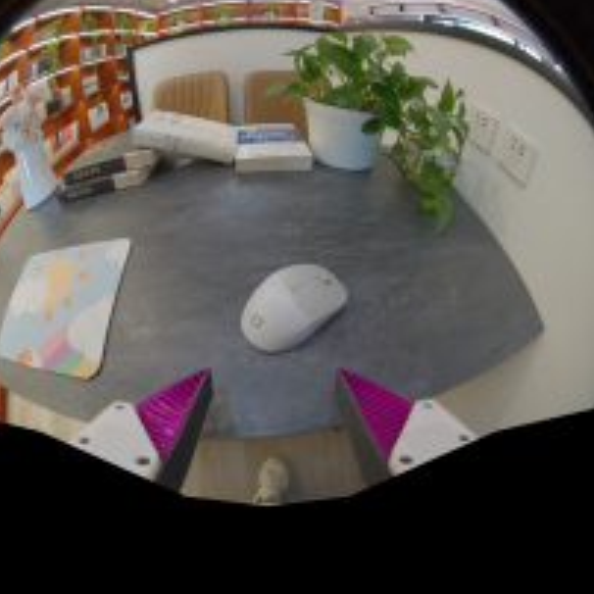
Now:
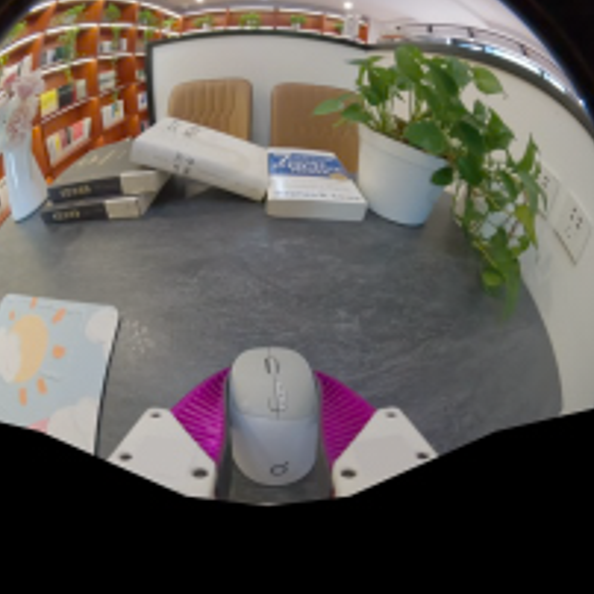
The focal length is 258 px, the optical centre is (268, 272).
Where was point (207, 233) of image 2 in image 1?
[192, 188]
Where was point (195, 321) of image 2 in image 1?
[184, 237]
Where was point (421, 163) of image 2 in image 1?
[351, 118]
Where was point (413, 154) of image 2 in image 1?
[343, 113]
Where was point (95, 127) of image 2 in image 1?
[83, 130]
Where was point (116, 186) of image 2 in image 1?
[121, 164]
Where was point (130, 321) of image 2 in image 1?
[137, 246]
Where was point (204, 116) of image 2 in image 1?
[186, 106]
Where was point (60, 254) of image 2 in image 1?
[79, 218]
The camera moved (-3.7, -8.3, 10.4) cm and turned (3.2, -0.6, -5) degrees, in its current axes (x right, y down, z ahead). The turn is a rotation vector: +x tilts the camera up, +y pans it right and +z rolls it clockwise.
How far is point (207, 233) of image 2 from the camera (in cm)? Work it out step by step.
In image 1: (192, 188)
Lens distortion: too large to triangulate
Estimated depth ≈ 31.9 cm
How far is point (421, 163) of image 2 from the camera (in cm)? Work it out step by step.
In image 1: (351, 118)
Lens distortion: too large to triangulate
Estimated depth ≈ 26.9 cm
